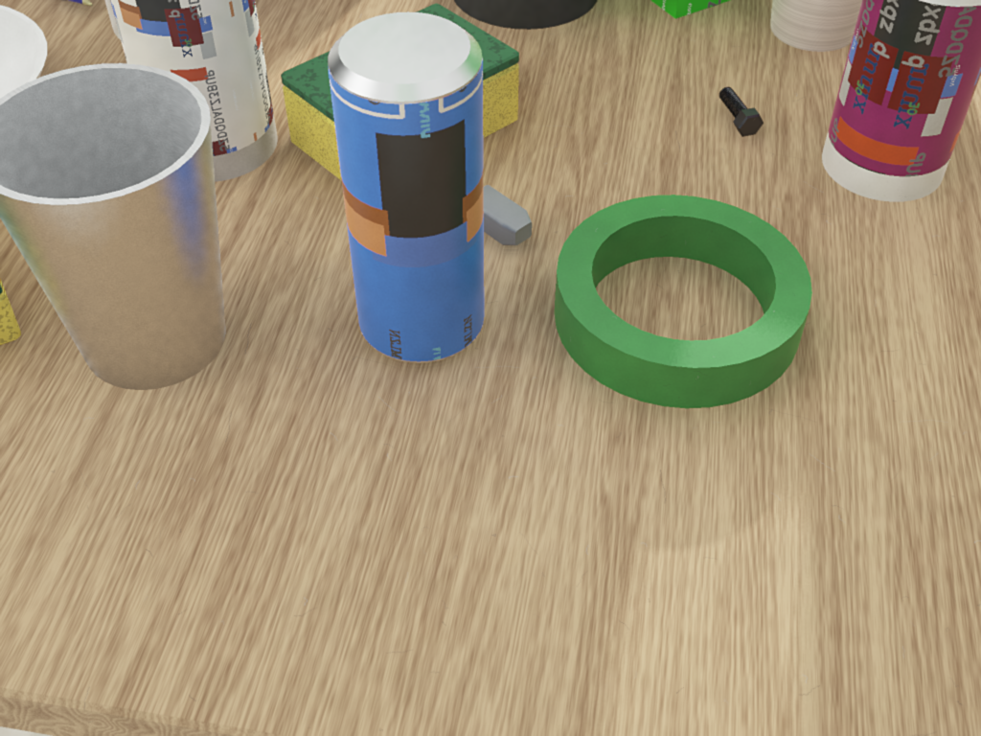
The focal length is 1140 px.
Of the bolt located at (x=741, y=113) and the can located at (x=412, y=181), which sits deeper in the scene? the bolt
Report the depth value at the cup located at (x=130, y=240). 39.3cm
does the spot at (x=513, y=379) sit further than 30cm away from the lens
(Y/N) Y
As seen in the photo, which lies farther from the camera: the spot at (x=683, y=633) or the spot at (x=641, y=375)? the spot at (x=641, y=375)
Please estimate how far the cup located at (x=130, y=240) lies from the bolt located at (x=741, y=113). 31.8cm
